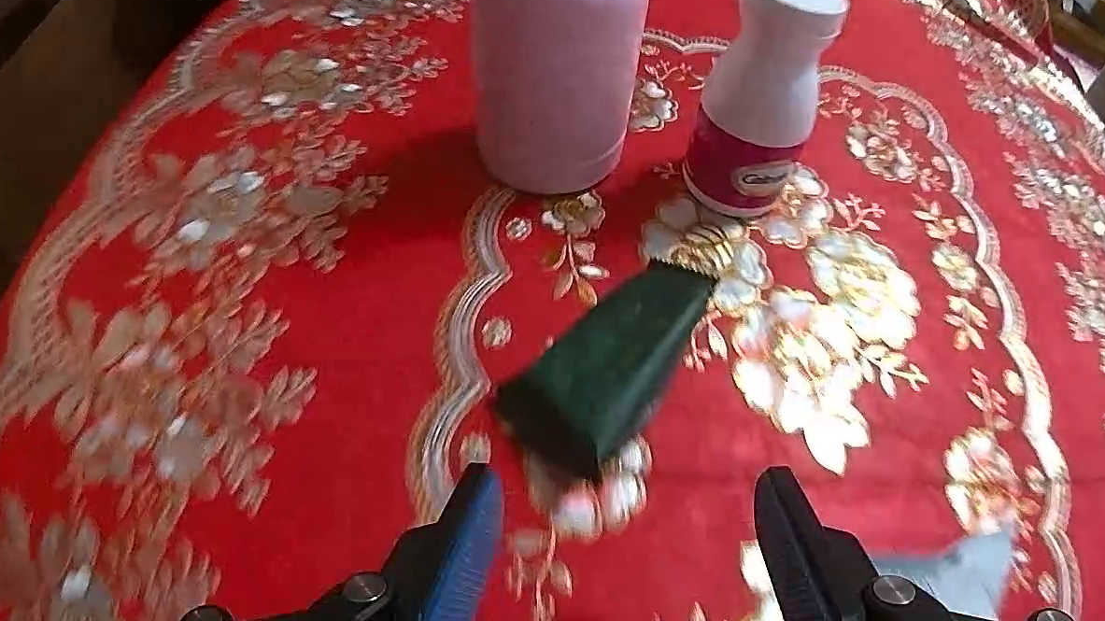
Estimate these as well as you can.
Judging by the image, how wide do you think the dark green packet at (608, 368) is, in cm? Just about 3.8 centimetres.
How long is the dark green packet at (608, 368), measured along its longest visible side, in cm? It measures roughly 8.5 centimetres.
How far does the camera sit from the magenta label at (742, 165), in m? I'd estimate 0.227 metres.
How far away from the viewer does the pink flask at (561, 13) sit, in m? Estimated at 0.170 metres.
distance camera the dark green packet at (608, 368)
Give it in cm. 18.2 centimetres or so.
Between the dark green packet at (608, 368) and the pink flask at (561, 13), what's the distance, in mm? The distance is about 120 millimetres.
